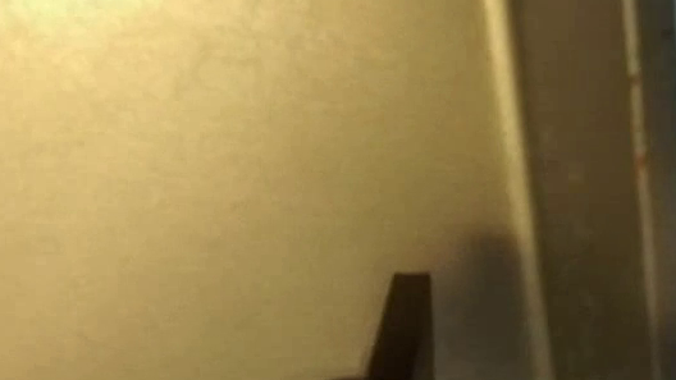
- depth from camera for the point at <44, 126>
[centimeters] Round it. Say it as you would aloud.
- twenty-one centimetres
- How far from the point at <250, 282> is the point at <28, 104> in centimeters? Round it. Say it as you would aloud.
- six centimetres
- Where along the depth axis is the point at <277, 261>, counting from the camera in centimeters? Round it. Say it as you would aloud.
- twenty-one centimetres
